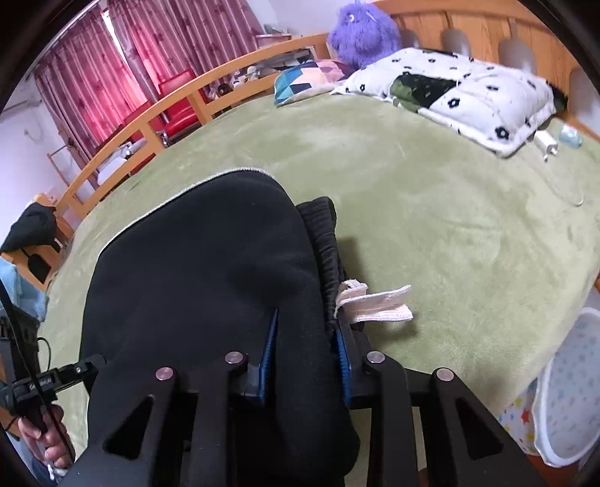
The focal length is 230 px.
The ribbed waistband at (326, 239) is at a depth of 6.3 inches.
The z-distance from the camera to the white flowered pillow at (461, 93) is 10.7 inches.
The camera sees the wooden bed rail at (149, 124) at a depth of 30.0 inches.
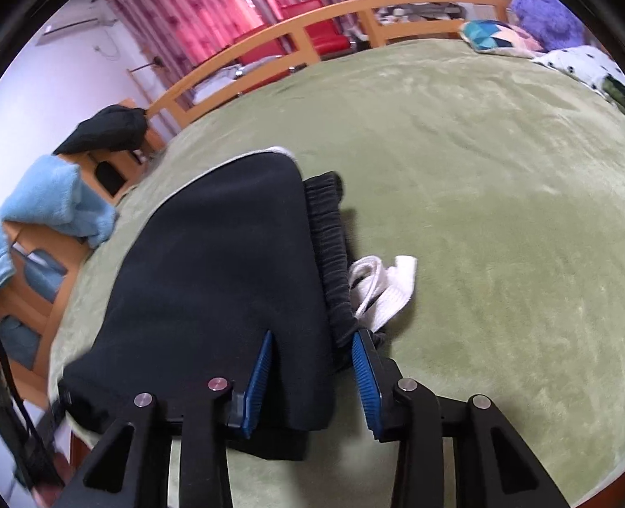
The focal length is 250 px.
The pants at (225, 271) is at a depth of 6.5 inches.
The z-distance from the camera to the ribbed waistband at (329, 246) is 6.3 inches.
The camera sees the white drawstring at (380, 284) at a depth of 5.8 inches.
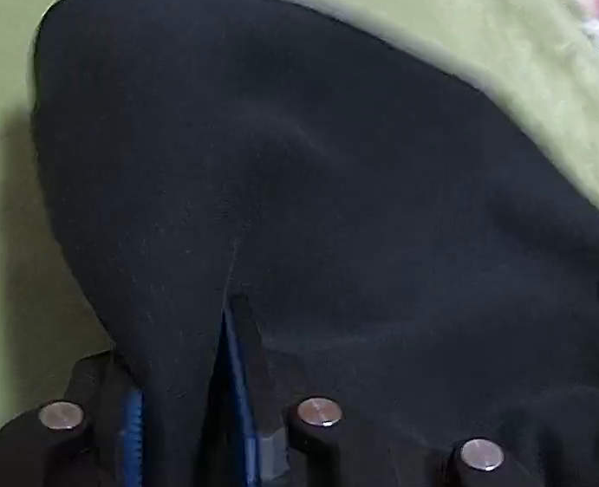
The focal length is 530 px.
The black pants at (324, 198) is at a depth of 6.6 inches.
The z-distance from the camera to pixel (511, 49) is 22.1 inches.
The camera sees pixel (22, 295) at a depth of 6.7 inches.
